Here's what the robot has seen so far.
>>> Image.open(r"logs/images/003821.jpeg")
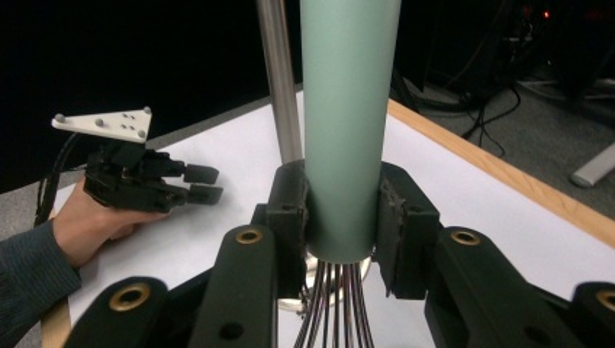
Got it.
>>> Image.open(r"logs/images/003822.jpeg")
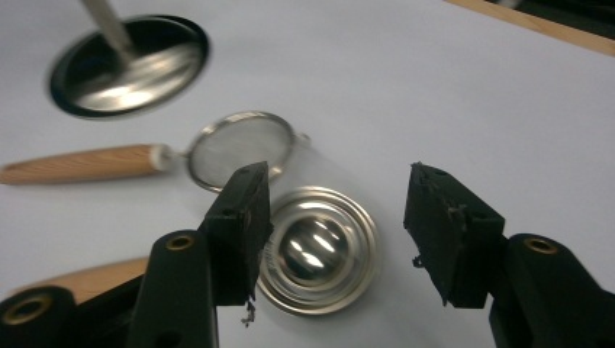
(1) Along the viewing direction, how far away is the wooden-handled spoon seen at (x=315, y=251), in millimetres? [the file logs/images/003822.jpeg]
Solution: 176 mm
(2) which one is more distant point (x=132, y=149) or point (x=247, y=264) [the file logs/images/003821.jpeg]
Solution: Point (x=132, y=149)
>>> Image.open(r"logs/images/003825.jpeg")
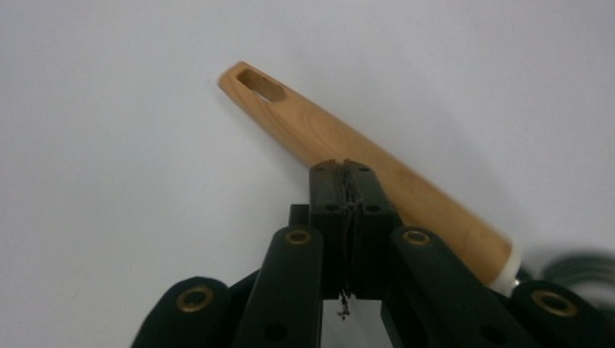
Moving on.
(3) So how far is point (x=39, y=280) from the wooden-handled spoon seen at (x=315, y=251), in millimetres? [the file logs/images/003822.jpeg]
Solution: 165 mm
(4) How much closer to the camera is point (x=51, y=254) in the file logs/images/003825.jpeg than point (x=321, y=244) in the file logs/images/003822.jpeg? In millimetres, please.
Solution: 68 mm
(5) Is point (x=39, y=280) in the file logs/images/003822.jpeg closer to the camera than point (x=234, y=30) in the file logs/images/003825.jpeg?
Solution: Nope
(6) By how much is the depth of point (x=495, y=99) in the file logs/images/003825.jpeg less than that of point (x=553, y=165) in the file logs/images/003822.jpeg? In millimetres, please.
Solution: 77 mm
